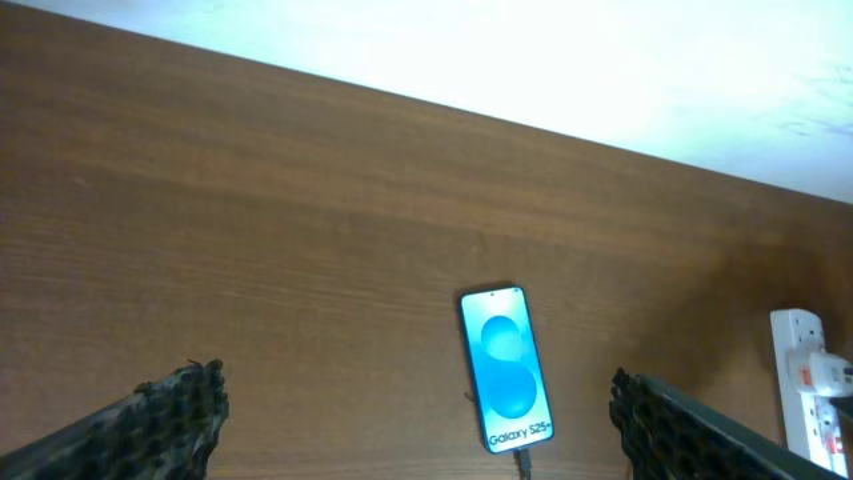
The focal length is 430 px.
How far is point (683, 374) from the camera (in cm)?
51.5
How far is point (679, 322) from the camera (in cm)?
53.3
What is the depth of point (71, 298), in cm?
36.1
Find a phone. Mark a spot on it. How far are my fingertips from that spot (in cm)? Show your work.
Where the fingertips would meet: at (423, 393), depth ≈ 9.5 cm
Phone: at (513, 407), depth ≈ 43.6 cm
Ahead = object depth − fingertip depth = 43.6 − 9.5 = 34.1 cm
Right of the fingertips ≈ 8.8 cm
Down from the fingertips ≈ 13.5 cm
Total distance = √(ahead² + right² + down²) = √(34.1² + 8.8² + 13.5²) = 37.7 cm
